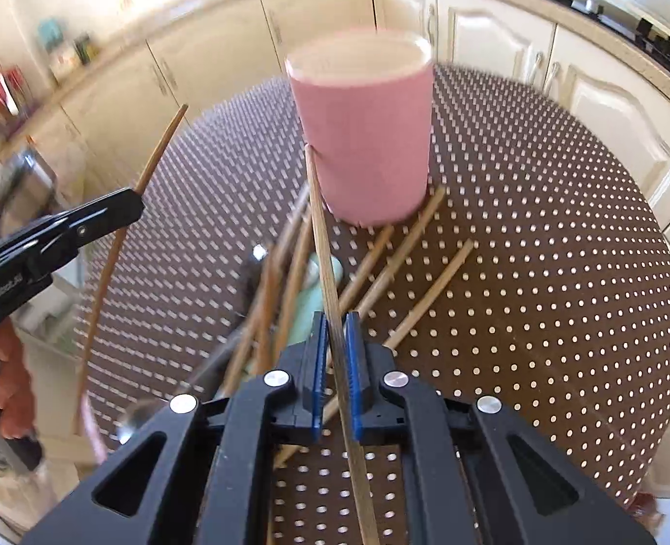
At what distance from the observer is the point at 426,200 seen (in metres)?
0.203

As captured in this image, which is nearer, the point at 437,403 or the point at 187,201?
the point at 437,403

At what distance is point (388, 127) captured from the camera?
131 millimetres

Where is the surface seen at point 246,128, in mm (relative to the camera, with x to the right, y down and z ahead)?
(-95, -153, 288)

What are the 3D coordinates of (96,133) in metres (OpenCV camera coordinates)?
(-0.957, -0.523, 0.821)

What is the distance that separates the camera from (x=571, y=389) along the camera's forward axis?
0.127m

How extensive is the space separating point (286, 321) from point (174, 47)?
110.6cm

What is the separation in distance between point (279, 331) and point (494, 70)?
796 millimetres

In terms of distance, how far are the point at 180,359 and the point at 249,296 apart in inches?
2.58

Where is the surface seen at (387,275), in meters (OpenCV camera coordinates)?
(0.031, 0.002, 0.178)

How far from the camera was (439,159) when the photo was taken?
0.223 m

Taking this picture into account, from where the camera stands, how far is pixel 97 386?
171 millimetres

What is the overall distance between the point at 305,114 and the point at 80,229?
0.129m

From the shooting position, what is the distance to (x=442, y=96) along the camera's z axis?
26.6 cm

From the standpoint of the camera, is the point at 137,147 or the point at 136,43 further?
the point at 137,147

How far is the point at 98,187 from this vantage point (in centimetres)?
100.7

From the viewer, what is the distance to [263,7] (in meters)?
0.723

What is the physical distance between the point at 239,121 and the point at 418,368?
0.306m

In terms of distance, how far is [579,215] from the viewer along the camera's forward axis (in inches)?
6.90

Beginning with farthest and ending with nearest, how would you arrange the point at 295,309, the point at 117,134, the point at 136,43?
the point at 117,134, the point at 136,43, the point at 295,309

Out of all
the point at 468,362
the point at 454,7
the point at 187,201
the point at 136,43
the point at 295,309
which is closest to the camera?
the point at 468,362

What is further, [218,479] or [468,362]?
[468,362]

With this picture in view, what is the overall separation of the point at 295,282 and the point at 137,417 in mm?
149
